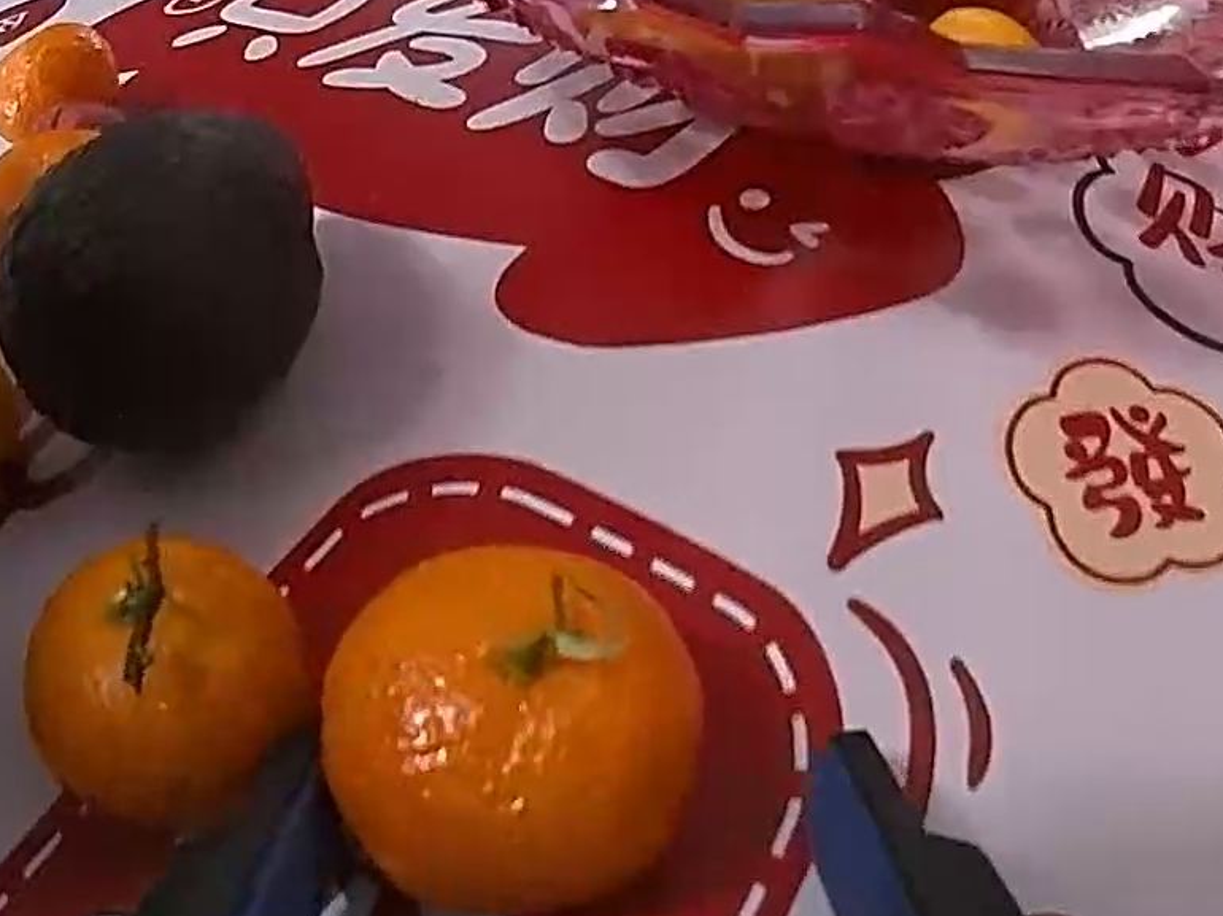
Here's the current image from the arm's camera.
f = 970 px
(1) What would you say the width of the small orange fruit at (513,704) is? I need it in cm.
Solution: 4.2
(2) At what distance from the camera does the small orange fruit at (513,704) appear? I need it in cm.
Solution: 9.9
